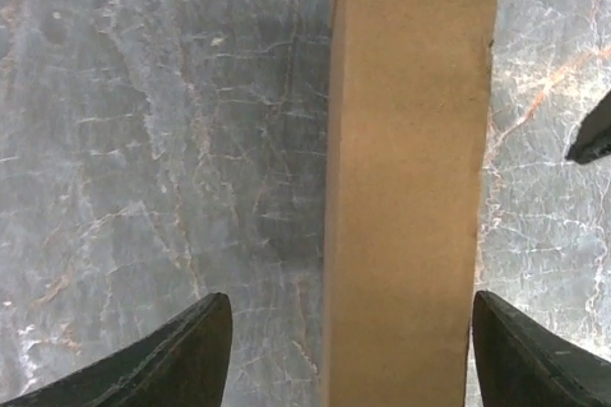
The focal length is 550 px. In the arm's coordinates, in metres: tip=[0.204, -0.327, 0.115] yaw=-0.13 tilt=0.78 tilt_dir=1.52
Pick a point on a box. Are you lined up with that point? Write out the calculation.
Box: pixel (404, 221)
Where the gripper would land, going straight down: (349, 303)
Offset right in the picture ≈ 0.014 m
Offset up in the picture ≈ 0.025 m
Picture right, in the arm's axes = (cos(yaw), sin(yaw)) = (cos(-0.13), sin(-0.13)) = (0.992, -0.130)
Picture up, in the arm's axes = (-sin(yaw), cos(yaw)) = (0.130, 0.992)
Move = offset right · picture right + offset up · picture up = 0.014 · (0.992, -0.130) + 0.025 · (0.130, 0.992) = (0.017, 0.023) m
Goal = tip + move = (0.204, -0.327) + (0.017, 0.023) = (0.221, -0.304) m
Distance to move = √(0.017² + 0.023²) = 0.029 m
Lined up (within 0.02 m)? 0.029 ≥ 0.02, so no
